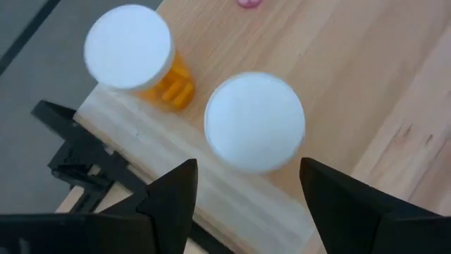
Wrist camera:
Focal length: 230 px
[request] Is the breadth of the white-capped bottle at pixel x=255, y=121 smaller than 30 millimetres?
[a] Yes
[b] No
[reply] [b]
